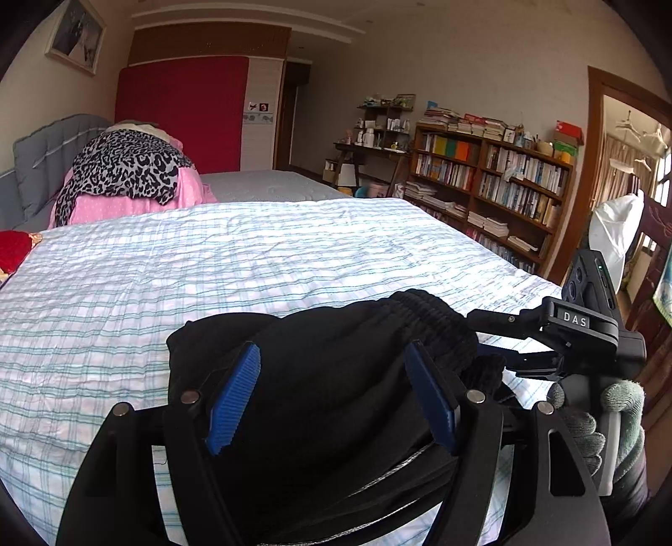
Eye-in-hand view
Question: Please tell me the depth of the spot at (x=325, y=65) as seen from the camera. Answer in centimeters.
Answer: Roughly 380cm from the viewpoint.

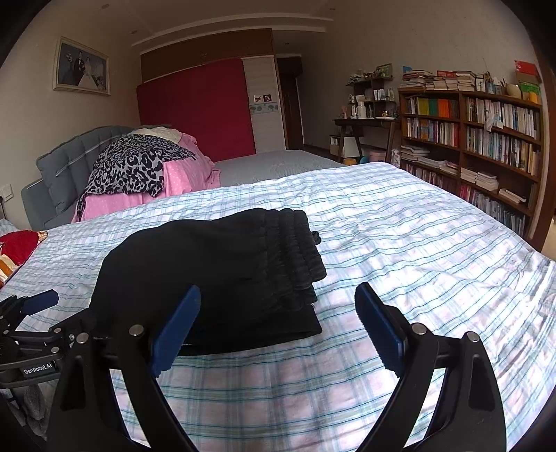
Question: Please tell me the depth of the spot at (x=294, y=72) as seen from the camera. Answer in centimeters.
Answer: Roughly 453cm from the viewpoint.

